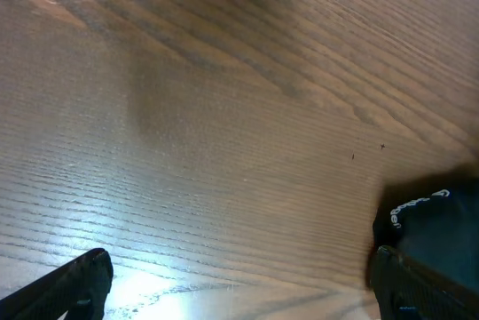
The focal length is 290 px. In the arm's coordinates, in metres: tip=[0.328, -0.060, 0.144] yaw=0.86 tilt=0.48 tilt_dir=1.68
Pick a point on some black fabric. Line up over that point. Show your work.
Black fabric: pixel (456, 228)
Where the gripper would land: (179, 180)
Gap right in the picture ~ 0.269 m
Gap up in the picture ~ -0.053 m
Picture right, in the arm's axes = (cos(yaw), sin(yaw)) = (cos(0.86), sin(0.86)) = (0.652, 0.758)
Picture up, in the arm's axes = (-sin(yaw), cos(yaw)) = (-0.758, 0.652)
Move = gap right * picture right + gap up * picture up = 0.269 * (0.652, 0.758) + (-0.053) * (-0.758, 0.652) = (0.216, 0.169) m
New position = tip + move = (0.328, -0.060) + (0.216, 0.169) = (0.544, 0.109) m
Length of the move = sqrt(0.216**2 + 0.169**2) = 0.274 m
Lined up before the move (within 0.02 m)? 0.274 >= 0.02, so no
